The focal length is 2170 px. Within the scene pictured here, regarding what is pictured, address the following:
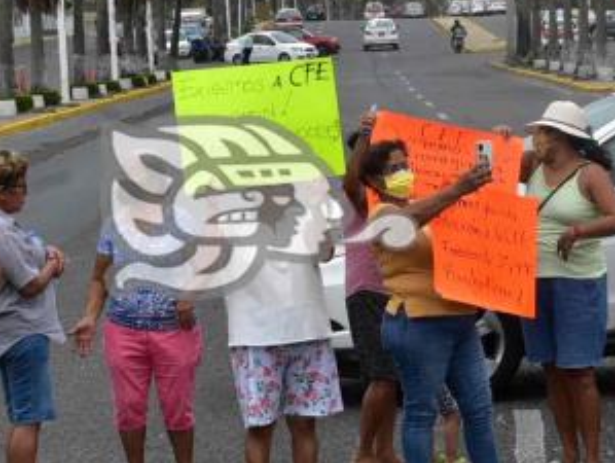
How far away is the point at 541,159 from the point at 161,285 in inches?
72.7

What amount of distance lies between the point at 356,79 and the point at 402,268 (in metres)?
62.2

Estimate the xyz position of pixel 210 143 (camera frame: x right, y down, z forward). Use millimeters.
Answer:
(-397, -363, 8919)

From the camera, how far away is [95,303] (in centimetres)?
904

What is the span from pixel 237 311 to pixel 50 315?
76 centimetres

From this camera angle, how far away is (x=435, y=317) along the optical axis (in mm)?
8651

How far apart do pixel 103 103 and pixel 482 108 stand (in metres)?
15.7

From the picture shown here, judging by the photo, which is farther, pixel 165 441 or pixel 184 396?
pixel 165 441

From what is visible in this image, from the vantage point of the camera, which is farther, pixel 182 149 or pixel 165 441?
pixel 165 441

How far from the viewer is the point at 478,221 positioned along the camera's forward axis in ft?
28.9

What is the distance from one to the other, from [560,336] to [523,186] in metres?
0.81

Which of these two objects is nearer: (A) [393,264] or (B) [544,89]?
(A) [393,264]

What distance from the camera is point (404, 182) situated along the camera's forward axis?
876 centimetres

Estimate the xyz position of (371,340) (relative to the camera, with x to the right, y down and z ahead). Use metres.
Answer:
(0.27, 0.46, 9.27)

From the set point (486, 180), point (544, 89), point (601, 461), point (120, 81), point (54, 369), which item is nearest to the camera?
point (486, 180)

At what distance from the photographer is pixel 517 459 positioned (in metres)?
10.1

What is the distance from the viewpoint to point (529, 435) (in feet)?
35.2

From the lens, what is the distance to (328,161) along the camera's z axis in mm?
9009

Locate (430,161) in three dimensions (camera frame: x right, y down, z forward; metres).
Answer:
(0.51, -0.29, 8.96)

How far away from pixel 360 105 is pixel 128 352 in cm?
4248

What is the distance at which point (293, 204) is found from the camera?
8.88 m

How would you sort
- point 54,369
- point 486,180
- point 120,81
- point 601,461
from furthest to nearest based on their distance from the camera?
1. point 120,81
2. point 54,369
3. point 601,461
4. point 486,180

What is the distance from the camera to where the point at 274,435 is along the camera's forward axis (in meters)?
11.1
